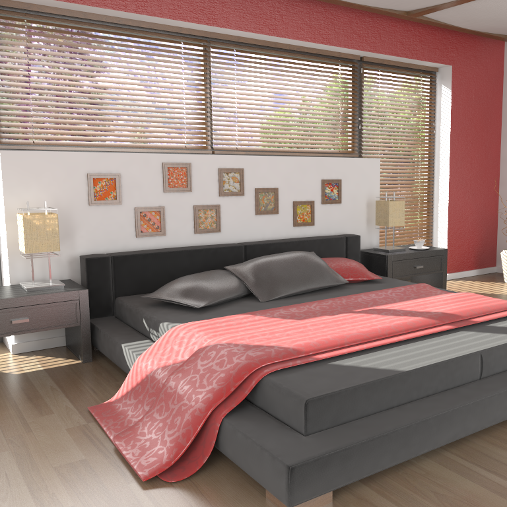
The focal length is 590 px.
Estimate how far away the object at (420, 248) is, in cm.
507.2
